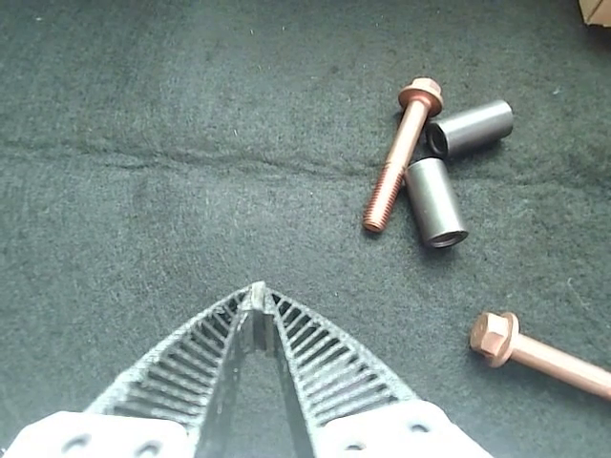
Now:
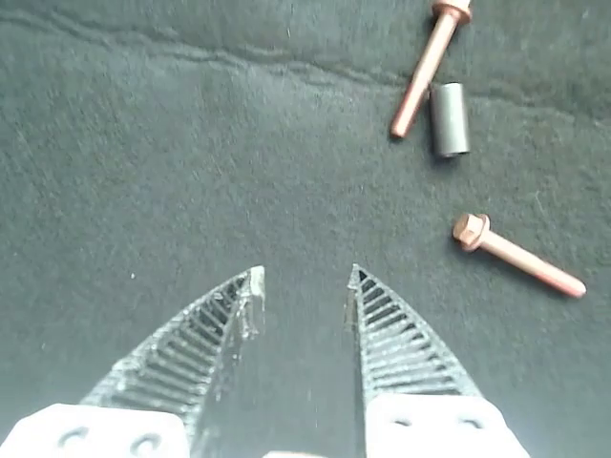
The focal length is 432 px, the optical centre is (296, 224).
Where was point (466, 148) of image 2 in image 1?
[459, 227]
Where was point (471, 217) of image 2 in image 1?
[490, 316]
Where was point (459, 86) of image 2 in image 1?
[435, 160]
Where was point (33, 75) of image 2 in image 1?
out of view
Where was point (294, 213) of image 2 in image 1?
hidden
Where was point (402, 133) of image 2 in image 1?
[378, 222]
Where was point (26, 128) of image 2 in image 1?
out of view
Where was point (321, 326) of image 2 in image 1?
out of view
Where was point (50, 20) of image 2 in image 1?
out of view
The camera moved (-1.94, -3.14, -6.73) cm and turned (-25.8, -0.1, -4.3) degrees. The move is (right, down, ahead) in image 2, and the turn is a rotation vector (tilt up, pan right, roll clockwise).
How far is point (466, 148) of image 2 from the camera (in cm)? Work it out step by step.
Match in image 1: (459, 227)
Lens distortion: small
With the camera's turn undone = (459, 227) rotated by (25.8, 0.1, 4.3) degrees = (483, 33)
Shift in y = 33 - 148 = -115 px
Pixels from centre = 33 - 224 = -191 px
Depth = (focal length * move down - pixels from centre * move ahead) / shift = (432 * (-3.14) - (-191) * (-6.73)) / (-115) = (-1356.48 - 1285.43) / (-115) = -2641.91 / (-115) = 23.0 cm
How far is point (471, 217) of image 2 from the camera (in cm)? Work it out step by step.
Match in image 1: (490, 316)
Lens distortion: small
With the camera's turn undone = (490, 316) rotated by (25.8, 0.1, 4.3) degrees = (491, 133)
Shift in y = 133 - 217 = -84 px
Pixels from centre = 133 - 224 = -91 px
Depth = (focal length * move down - pixels from centre * move ahead) / shift = (432 * (-3.14) - (-91) * (-6.73)) / (-84) = (-1356.48 - 612.43) / (-84) = -1968.91 / (-84) = 23.4 cm
